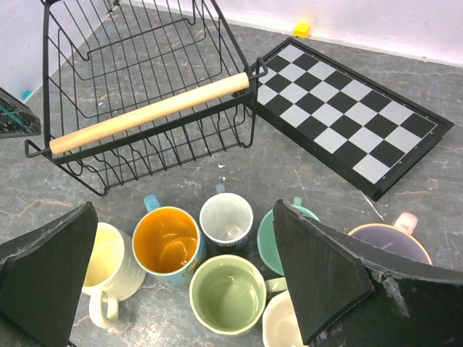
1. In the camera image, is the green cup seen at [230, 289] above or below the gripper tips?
In the camera image, the green cup seen at [230, 289] is below the gripper tips.
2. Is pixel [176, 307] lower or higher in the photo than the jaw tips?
Pixel [176, 307] is lower in the photo.
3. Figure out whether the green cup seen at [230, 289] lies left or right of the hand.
Should be right.
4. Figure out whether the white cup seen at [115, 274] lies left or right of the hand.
Should be left.
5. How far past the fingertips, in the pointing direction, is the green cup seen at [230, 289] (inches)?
Approx. 2.7 inches.
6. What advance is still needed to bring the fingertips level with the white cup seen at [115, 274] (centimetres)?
Around 7.1 centimetres forward.
